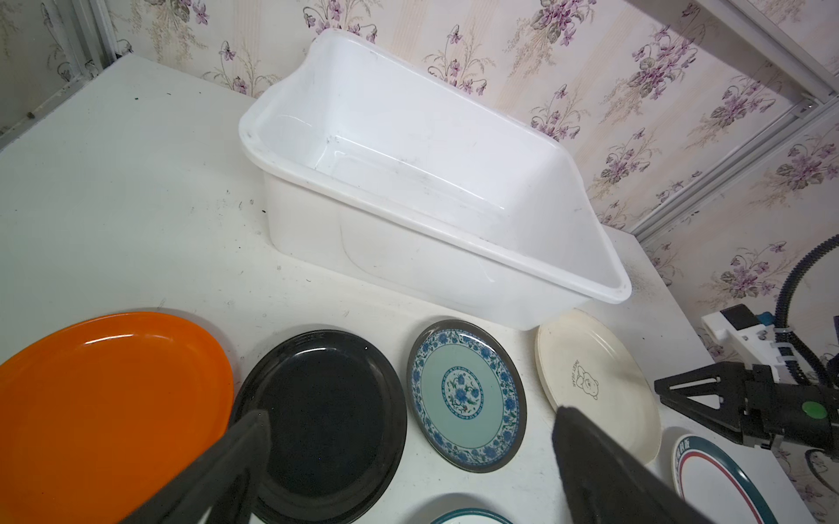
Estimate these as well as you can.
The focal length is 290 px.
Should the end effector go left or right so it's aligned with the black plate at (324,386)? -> left
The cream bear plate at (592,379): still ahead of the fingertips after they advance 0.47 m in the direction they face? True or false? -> false
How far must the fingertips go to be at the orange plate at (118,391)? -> about 0.254 m
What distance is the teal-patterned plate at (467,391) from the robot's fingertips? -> about 0.268 m
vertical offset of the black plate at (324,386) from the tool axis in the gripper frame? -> down by 0.137 m
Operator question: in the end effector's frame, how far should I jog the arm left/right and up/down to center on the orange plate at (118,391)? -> left by 0.219 m, down by 0.092 m
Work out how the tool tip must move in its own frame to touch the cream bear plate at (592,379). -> right by 0.263 m, down by 0.256 m, forward by 0.248 m
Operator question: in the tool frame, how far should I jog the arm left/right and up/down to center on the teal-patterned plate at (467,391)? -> right by 0.061 m, down by 0.193 m
